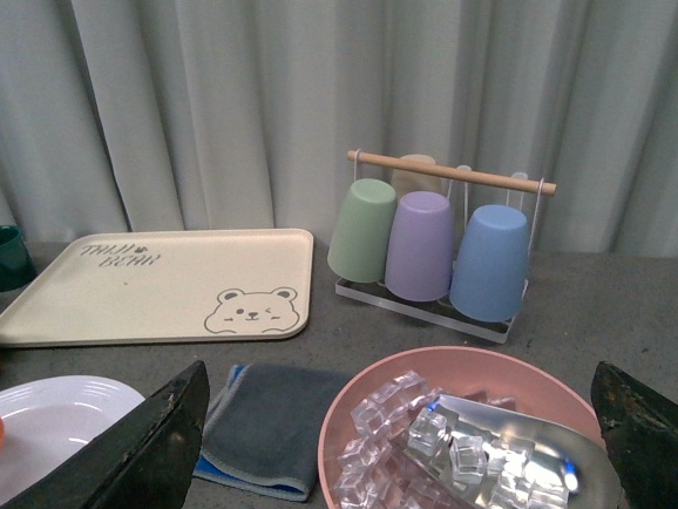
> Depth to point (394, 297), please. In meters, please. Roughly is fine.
0.59 m
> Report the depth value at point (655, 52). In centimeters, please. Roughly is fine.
58 cm
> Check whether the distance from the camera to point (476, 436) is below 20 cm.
nope
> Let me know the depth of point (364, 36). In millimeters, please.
612 mm
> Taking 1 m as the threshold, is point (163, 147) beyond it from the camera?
nope
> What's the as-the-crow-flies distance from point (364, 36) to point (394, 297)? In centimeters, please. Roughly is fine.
34 cm
